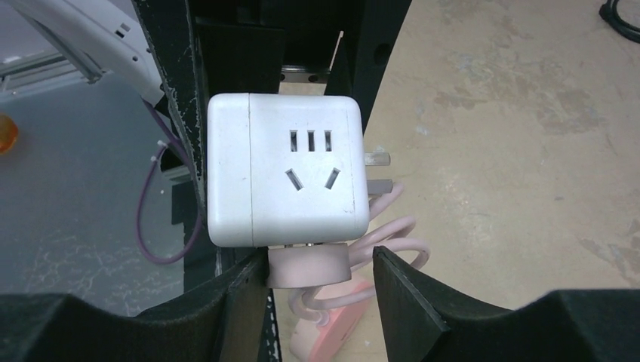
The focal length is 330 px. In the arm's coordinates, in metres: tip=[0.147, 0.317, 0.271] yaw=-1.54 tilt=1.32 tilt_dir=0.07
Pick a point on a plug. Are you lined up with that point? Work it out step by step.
Plug: at (287, 197)
Spot straight below the gripper: (321, 243)
Gap right in the image ~ -0.005 m
Gap up in the image ~ 0.002 m
Image right, in the arm's axes = (cos(yaw), sin(yaw)) = (cos(-1.54), sin(-1.54)) = (0.031, -1.000)
Image up, in the arm's axes = (-sin(yaw), cos(yaw)) = (1.000, 0.031)
Move = gap right * image right + gap up * image up = -0.005 * (0.031, -1.000) + 0.002 * (1.000, 0.031) = (0.002, 0.005) m
Goal = tip + move = (0.147, 0.317) + (0.002, 0.005) = (0.149, 0.322) m
Distance to move = sqrt(0.002**2 + 0.005**2) = 0.005 m
Lined up (within 0.02 m)? 0.005 < 0.02, so yes
